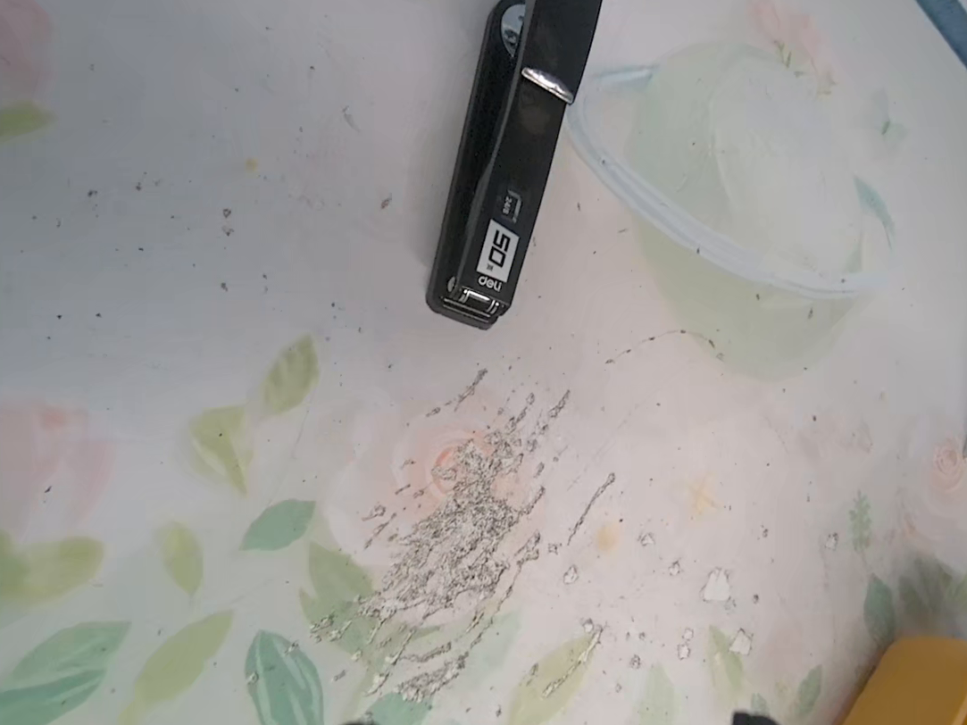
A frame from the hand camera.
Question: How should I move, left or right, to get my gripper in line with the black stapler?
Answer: left

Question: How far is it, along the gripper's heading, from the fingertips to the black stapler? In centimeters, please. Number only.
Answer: 19.1

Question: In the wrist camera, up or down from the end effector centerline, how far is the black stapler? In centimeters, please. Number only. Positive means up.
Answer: +6.2

